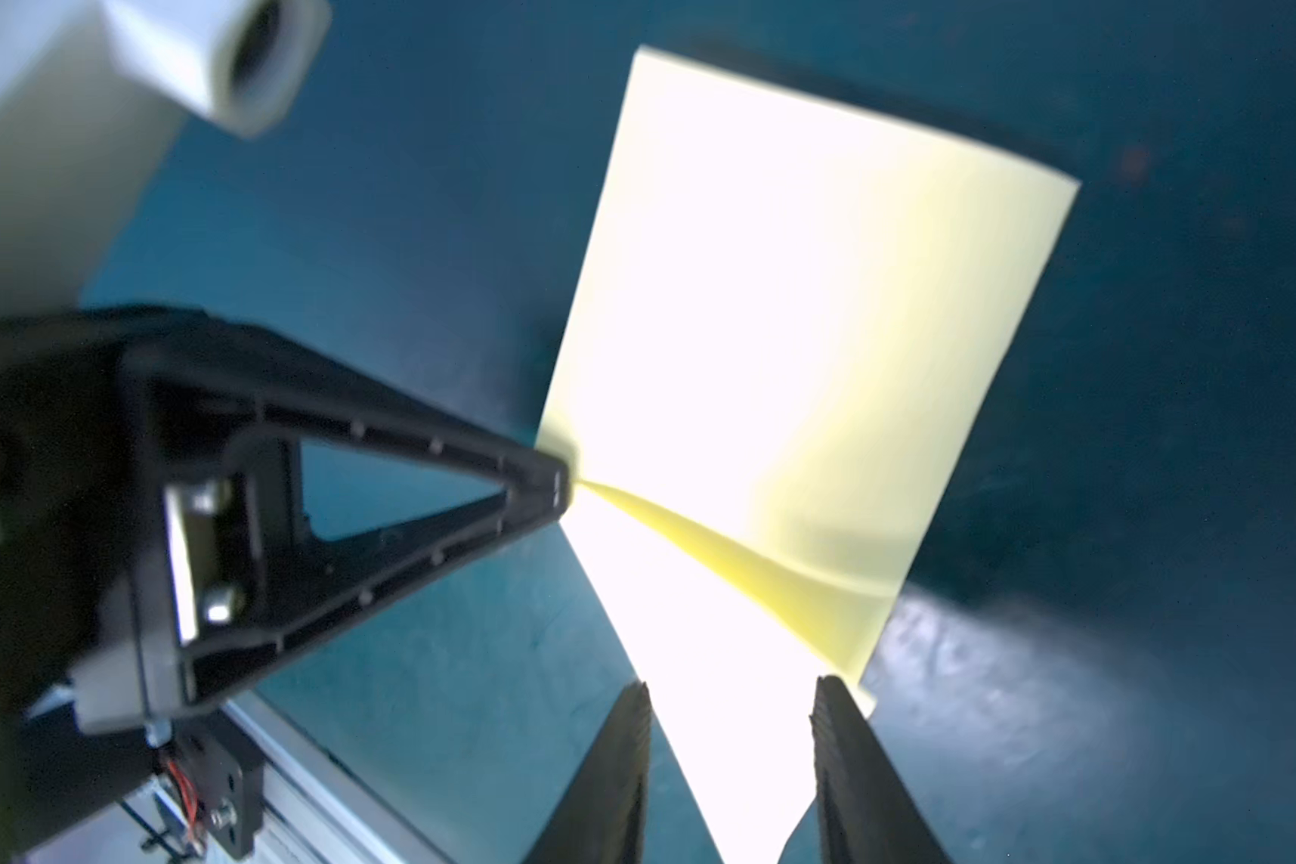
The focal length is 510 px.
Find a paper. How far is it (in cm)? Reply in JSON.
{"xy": [822, 247], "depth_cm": 12.0}
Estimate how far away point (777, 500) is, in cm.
13.2
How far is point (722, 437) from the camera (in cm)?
13.5
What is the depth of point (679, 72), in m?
0.128
